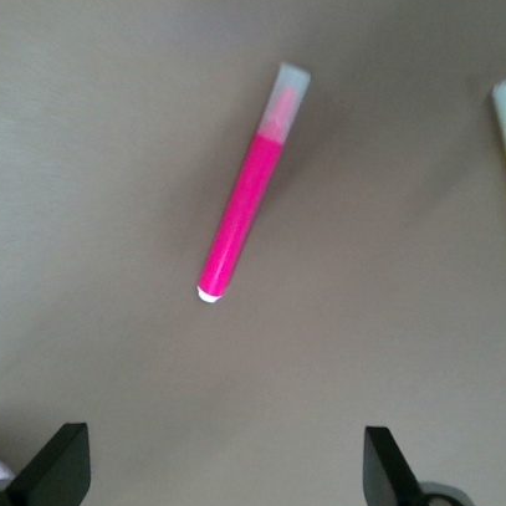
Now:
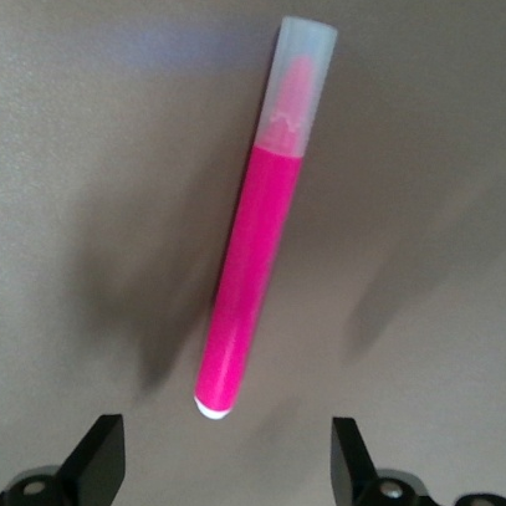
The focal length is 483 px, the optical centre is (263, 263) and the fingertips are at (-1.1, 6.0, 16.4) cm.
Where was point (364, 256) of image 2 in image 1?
[316, 212]
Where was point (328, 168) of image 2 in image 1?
[299, 152]
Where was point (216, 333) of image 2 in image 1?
[218, 246]
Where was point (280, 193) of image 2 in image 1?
[268, 161]
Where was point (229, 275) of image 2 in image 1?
[231, 208]
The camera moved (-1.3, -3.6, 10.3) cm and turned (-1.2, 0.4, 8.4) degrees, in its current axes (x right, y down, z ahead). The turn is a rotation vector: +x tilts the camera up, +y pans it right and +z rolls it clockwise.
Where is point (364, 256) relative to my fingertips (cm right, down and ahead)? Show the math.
In image 1: (316, 212)
Lens distortion: small
Without the rotation = (316, 212) rotated by (1.2, -0.4, -8.4) degrees = (304, 195)
Disparity in y = 195 − 256 = -61 px
Pixels from centre = 195 − 263 = -68 px
Depth = (focal length × move down − pixels from centre × move ahead) / disparity = (483 × (-3.6) − (-68) × 10.3) / (-61) = (-1738.8 − (-700.4)) / (-61) = -1038.4 / (-61) = 17.0 cm
Right of the camera = (x − centre x) × depth / focal length = (364 − 263) × 17.0 / 483 = 3.6 cm
Down from the camera = (y − centre y) × depth / focal length = (256 − 263) × 17.0 / 483 = -0.2 cm
From the fingertips = (right, down, depth) − fingertips = (3.6, -0.2, 17.0) − (-1.1, 6.0, 16.4) = (4.7, -6.2, 0.6) cm
Would closing now pinch that exact spot? no
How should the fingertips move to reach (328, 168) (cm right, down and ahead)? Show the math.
In image 1: (299, 152)
Lens distortion: small
Without the rotation = (299, 152) rotated by (1.2, -0.4, -8.4) degrees = (278, 138)
Disparity in x = 278 − 328 = -50 px
Pixels from centre = 278 − 263 = 15 px
Depth = (focal length × move right − pixels from centre × move ahead) / disparity = (483 × (-1.3) − 15 × 10.3) / (-50) = (-627.9 − 154.5) / (-50) = -782.4 / (-50) = 15.6 cm
Right of the camera = (x − centre x) × depth / focal length = (328 − 263) × 15.6 / 483 = 2.1 cm
Down from the camera = (y − centre y) × depth / focal length = (168 − 263) × 15.6 / 483 = -3.1 cm
From the fingertips = (right, down, depth) − fingertips = (2.1, -3.1, 15.6) − (-1.1, 6.0, 16.4) = (3.2, -9.1, -0.8) cm
Would closing now pinch that exact spot? no
